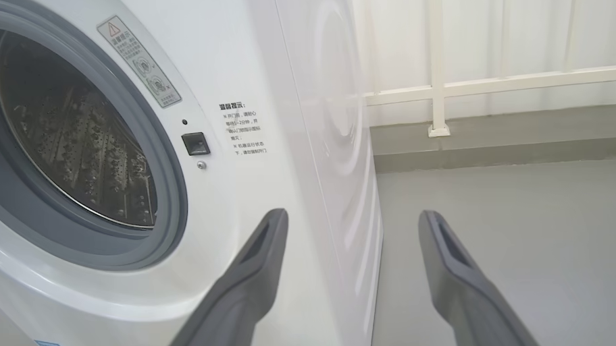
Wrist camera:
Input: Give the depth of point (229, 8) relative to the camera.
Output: around 0.229 meters
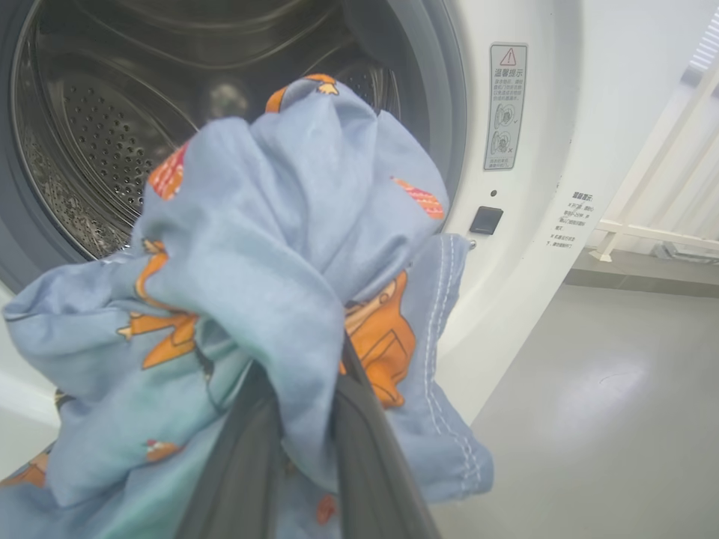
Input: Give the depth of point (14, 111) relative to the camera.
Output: around 0.195 meters
